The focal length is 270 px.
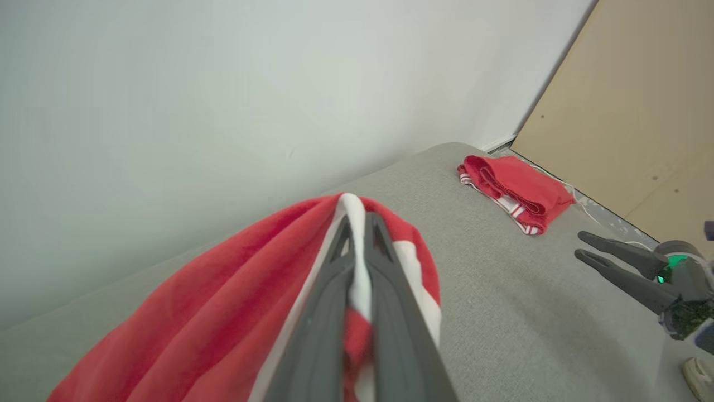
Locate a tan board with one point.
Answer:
(642, 111)

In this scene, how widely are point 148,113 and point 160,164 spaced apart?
0.210ft

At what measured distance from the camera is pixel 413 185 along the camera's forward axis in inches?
19.16

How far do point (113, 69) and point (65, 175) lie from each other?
0.126m

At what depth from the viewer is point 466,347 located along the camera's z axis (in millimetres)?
280

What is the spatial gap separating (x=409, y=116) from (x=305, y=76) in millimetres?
277

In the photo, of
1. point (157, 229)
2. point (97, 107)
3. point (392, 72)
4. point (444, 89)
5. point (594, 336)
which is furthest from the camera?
point (444, 89)

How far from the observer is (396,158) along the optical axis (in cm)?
65.3

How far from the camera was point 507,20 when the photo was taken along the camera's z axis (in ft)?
1.985

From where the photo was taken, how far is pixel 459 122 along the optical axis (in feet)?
2.457

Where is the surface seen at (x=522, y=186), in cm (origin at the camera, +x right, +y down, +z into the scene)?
(28.2, -4.7, 46.6)

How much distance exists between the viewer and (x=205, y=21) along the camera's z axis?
0.909 feet

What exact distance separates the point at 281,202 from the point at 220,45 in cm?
26.4

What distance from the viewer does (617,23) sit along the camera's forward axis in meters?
0.832

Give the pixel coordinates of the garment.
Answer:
(223, 290)

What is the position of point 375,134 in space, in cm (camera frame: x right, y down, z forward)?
(3.1, -16.3, 55.4)

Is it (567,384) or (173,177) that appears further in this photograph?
(173,177)

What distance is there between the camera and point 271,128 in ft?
1.313

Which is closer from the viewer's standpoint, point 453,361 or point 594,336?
point 453,361
